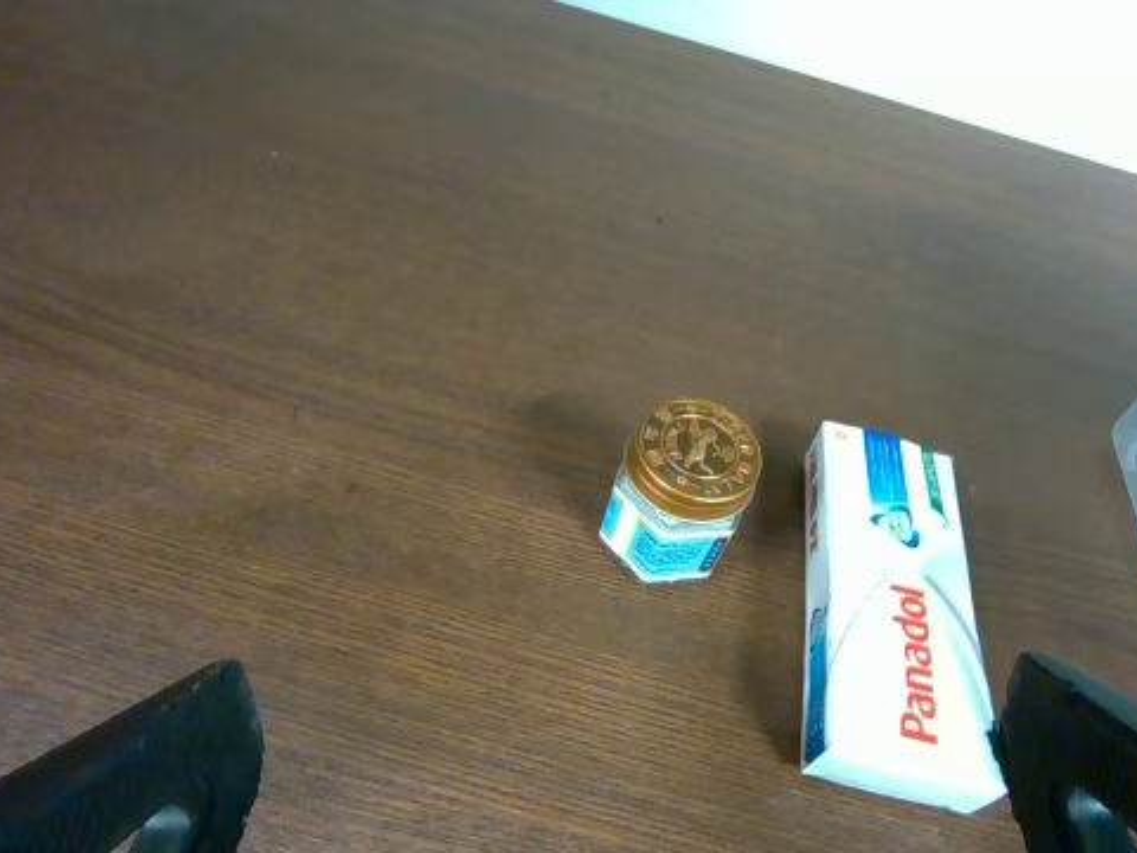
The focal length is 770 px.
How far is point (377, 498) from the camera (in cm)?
25.3
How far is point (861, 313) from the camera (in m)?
0.377
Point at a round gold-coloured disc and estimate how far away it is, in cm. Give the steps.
Pixel: (695, 449)
Edge pixels: (638, 431), (754, 489)
Size in pixels = √((754 − 638)² + (489 − 431)²) = 130 px
Physical size ≈ 3.8 cm
Distance from the camera = focal length × physical size ÷ size in pixels = 770 × 3.8 ÷ 130 = 22.5 cm
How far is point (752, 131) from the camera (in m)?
0.481
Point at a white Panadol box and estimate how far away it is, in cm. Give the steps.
Pixel: (896, 683)
Edge pixels: (808, 617), (972, 617)
Size in pixels = 972 − 808 = 164 px
Physical size ≈ 5.0 cm
Distance from the camera = focal length × physical size ÷ size in pixels = 770 × 5.0 ÷ 164 = 23.5 cm
